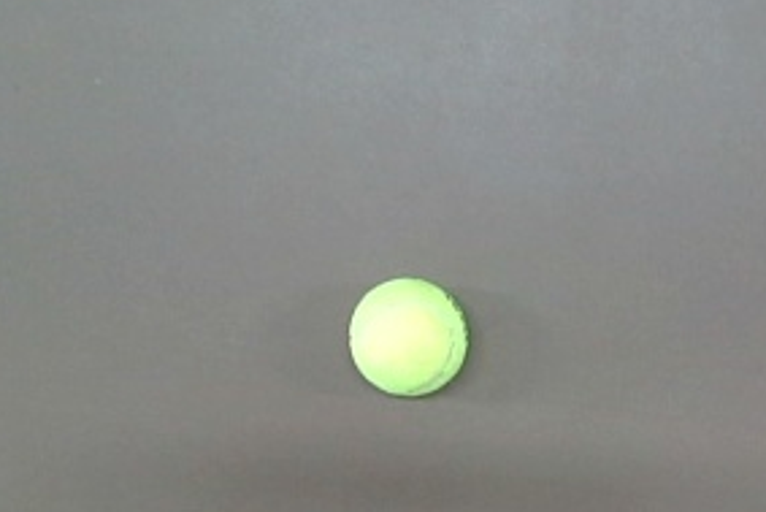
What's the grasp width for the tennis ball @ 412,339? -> In reality, the tennis ball @ 412,339 is 2.6 inches wide.
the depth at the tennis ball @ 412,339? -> From the lens, the tennis ball @ 412,339 is about 22.3 inches away.
